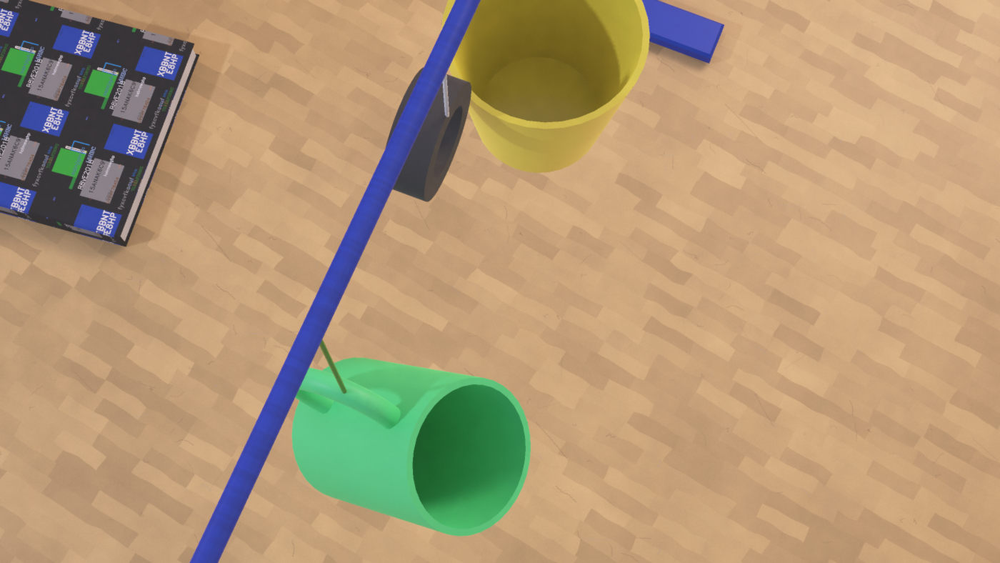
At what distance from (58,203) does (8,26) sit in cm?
14.6

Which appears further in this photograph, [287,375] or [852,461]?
[852,461]

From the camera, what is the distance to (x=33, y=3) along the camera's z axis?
0.970 metres

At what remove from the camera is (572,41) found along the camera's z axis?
0.647m

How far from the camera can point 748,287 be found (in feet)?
3.053

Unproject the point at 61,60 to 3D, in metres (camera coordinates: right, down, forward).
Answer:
(-0.316, -0.159, 0.957)

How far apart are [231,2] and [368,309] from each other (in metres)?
0.262

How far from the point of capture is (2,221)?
940mm

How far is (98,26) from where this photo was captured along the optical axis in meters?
0.965

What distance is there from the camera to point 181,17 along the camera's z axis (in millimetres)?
989

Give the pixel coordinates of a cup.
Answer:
[548, 74]

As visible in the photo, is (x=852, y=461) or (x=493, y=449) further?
(x=852, y=461)

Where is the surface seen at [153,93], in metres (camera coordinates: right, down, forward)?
(-0.248, -0.134, 0.950)

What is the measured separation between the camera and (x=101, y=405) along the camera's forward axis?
902 mm

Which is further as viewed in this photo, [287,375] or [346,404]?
[346,404]

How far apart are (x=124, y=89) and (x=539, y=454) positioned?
0.394 m

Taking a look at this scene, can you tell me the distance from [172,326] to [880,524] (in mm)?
498

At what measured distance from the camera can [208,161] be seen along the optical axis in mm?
955
